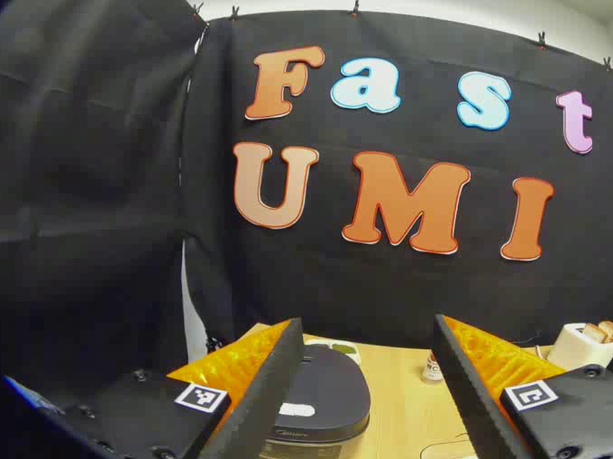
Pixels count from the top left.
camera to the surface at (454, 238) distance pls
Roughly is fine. 80 centimetres.
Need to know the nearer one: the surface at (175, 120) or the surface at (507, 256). The surface at (507, 256).
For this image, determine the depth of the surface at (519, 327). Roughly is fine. 75 centimetres.
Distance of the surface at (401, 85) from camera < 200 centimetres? Yes.
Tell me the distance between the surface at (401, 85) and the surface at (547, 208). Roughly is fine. 68 centimetres.
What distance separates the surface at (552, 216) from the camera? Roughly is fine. 69 centimetres.
